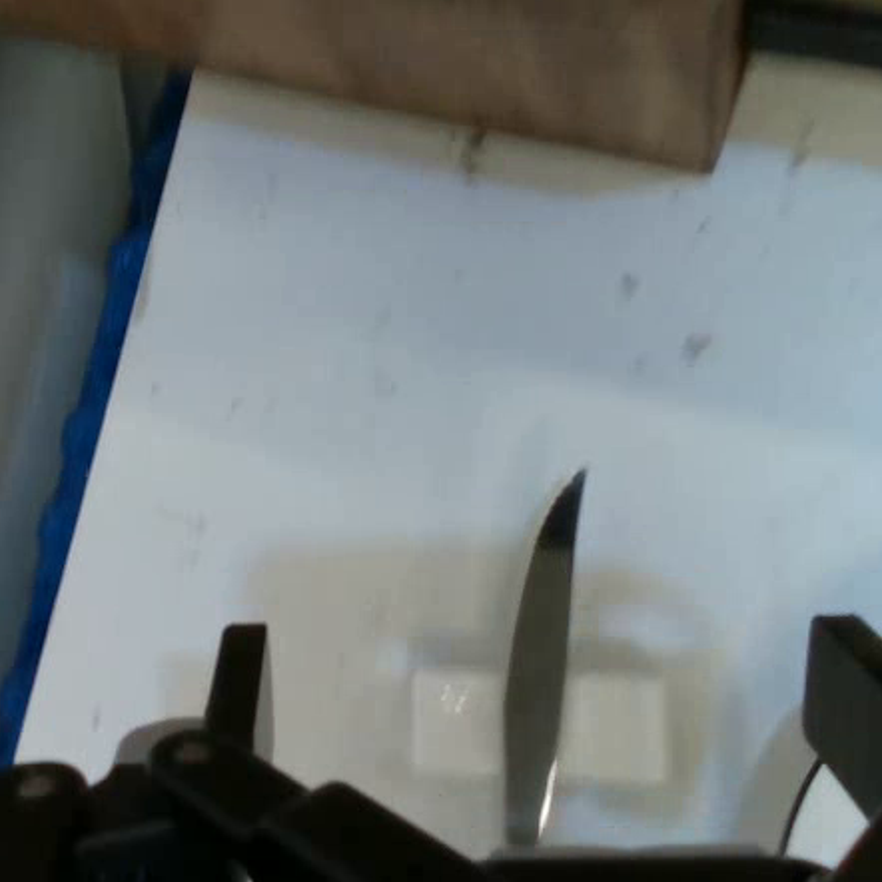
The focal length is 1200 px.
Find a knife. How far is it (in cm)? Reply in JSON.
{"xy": [539, 645], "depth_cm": 35.8}
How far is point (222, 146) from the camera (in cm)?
41.7
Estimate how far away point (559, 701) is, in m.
0.353
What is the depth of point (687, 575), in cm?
36.2
